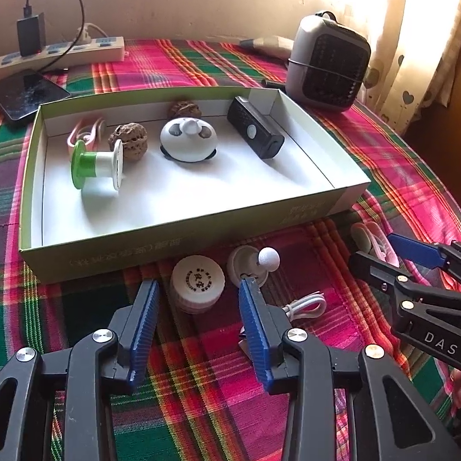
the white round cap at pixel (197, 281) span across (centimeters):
2.8
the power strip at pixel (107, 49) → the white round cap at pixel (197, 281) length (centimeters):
36.5
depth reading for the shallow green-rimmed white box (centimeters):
17.5
